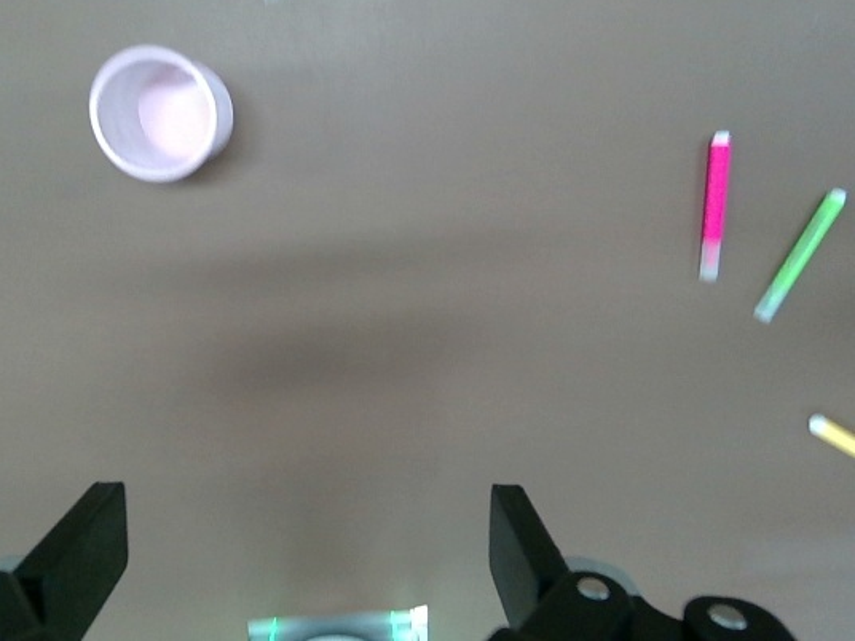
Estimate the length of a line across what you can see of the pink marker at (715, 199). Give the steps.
True size ≈ 14.0 cm
Edge pixels: (709, 281), (721, 130)
Size in the image = √((721 - 709)² + (281 - 130)²) = 151 px
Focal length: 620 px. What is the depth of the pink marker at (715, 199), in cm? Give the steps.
Depth = focal length × true size / size in the image = 620 × 14.0 / 151 = 57.5 cm
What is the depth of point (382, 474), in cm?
62.5
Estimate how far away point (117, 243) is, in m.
0.56
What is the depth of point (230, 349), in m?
0.59
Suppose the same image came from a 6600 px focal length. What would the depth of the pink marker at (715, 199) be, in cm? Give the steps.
Depth = focal length × true size / size in the image = 6600 × 14.0 / 151 = 611.9 cm
